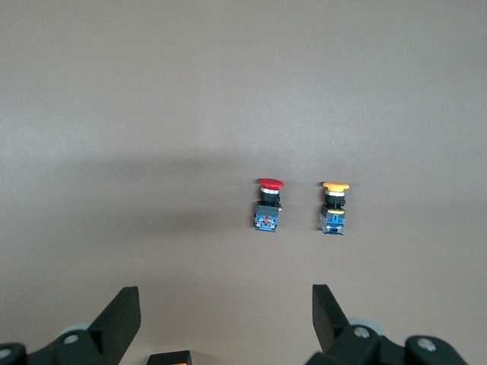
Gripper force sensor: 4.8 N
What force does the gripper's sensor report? 4.8 N
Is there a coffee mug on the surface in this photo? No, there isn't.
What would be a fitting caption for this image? Gripper approaching two small colorful components
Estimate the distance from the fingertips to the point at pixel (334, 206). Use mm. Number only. 318
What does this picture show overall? A robot gripper's dark fingers frame a plain grey-beige surface on which two small components with blue bases and colored caps, one red and one yellow-orange, sit side by side.
